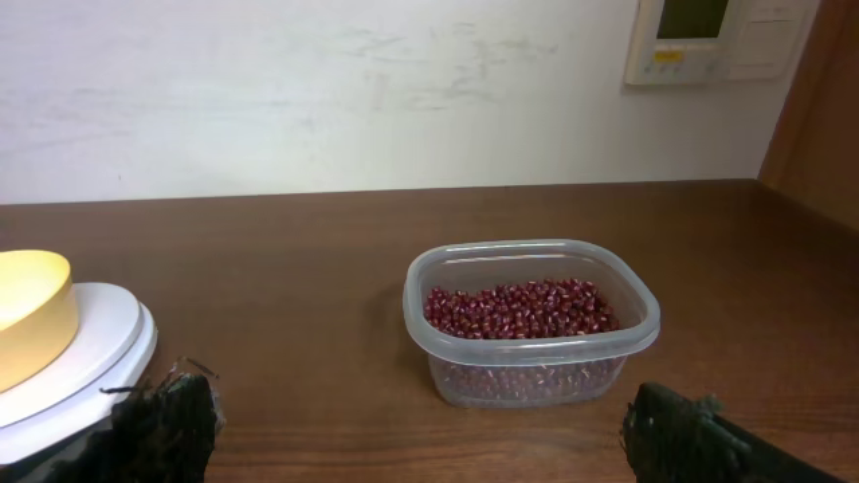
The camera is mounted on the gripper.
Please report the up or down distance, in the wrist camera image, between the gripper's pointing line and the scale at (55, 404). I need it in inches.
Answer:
down: 5.2
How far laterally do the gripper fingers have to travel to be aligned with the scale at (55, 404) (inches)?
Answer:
left: 9.1
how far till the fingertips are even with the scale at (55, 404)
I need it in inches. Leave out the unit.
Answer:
5.1
